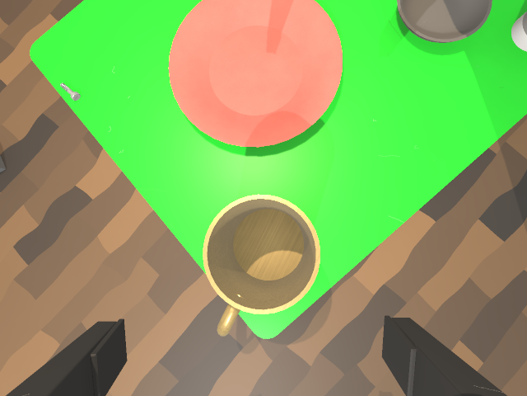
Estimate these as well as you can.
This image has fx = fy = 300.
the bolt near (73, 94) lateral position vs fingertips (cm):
left 20.2
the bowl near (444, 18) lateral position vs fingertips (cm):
right 20.3
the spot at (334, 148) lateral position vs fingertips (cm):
right 8.4
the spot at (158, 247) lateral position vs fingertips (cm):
left 10.4
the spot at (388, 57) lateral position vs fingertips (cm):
right 14.4
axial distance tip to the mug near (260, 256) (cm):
21.2
